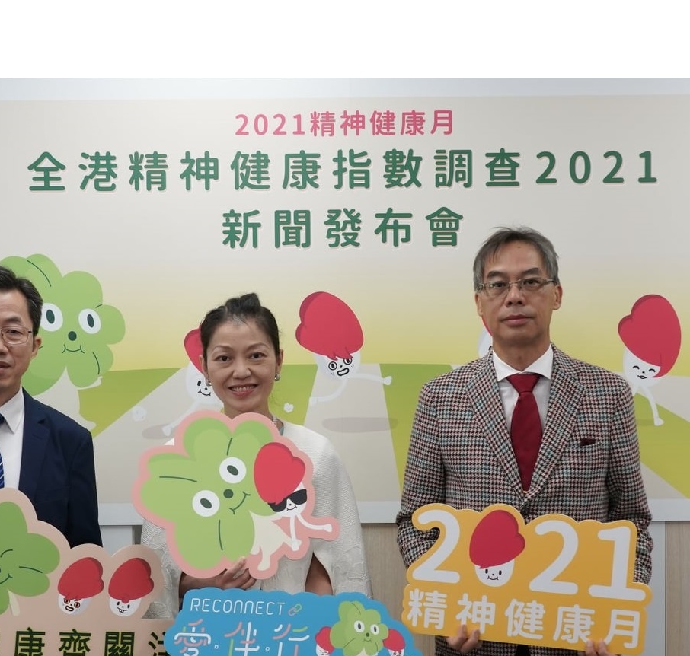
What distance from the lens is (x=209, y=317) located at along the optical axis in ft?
10.6

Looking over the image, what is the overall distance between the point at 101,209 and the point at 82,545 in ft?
3.41

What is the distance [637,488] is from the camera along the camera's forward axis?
3.25 m

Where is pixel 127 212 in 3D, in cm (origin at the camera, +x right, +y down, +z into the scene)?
(-67, -36, 351)

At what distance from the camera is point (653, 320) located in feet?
11.6

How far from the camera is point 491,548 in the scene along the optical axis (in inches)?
123

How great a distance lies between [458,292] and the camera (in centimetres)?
352

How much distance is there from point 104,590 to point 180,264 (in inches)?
40.3

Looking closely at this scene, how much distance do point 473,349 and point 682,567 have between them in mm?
963

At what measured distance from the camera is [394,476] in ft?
11.5

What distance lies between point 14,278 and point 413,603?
152cm

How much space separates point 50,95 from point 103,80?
17 cm

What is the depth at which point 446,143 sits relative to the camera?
353cm

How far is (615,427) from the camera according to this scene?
3.27 m

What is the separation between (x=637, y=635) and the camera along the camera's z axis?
10.0 feet

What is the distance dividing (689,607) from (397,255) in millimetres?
1451

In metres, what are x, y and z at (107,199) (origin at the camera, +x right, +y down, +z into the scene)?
(-0.73, -0.40, 3.51)

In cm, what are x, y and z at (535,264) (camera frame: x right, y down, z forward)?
(57, -19, 336)
